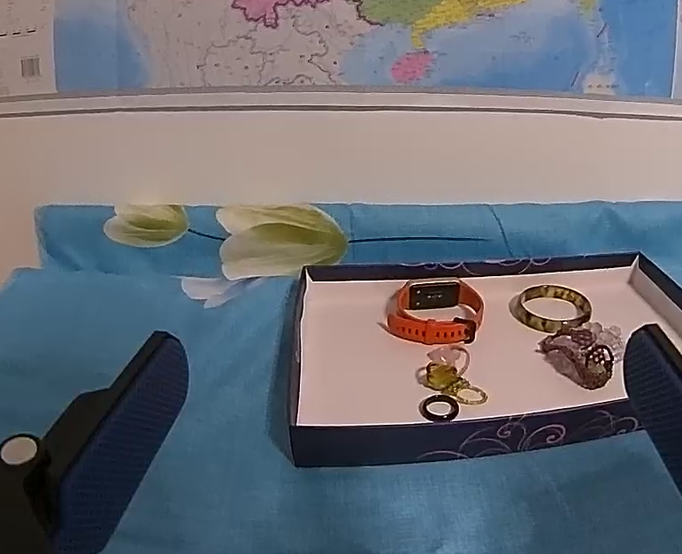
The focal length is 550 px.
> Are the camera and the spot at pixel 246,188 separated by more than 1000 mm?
No
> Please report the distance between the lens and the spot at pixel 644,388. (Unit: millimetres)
97 mm
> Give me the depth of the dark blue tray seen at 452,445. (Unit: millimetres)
280 mm
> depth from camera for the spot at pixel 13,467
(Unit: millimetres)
69 mm
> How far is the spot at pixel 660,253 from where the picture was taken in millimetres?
503 mm
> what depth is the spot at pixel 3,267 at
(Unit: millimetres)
566 mm
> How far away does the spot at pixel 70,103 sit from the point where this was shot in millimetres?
483 mm
